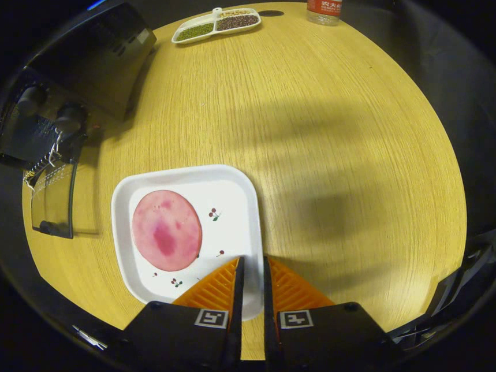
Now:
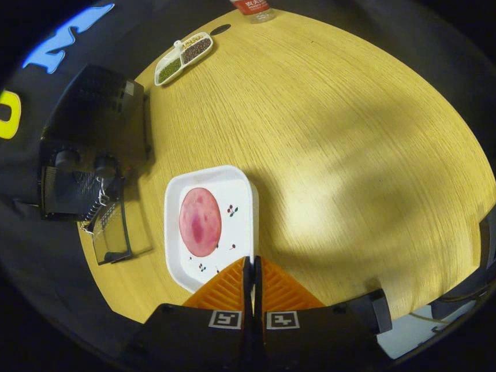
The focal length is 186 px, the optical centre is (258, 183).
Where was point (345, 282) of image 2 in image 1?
hidden
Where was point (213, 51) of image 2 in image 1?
[256, 30]
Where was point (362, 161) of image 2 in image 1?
[381, 211]
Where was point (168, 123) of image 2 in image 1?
[167, 87]
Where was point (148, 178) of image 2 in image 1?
[116, 145]
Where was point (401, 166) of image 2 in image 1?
[409, 224]
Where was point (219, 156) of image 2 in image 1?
[221, 151]
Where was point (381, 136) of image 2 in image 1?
[403, 191]
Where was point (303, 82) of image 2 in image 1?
[349, 104]
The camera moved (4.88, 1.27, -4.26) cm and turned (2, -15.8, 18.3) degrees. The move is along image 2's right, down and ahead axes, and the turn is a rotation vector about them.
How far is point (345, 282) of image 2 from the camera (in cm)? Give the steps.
Same point in image 1: hidden, so can't triangulate
Depth ≈ 12.1 cm
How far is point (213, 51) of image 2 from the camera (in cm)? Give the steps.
Same point in image 1: (256, 30)
Lens distortion: too large to triangulate
Depth ≈ 26.3 cm
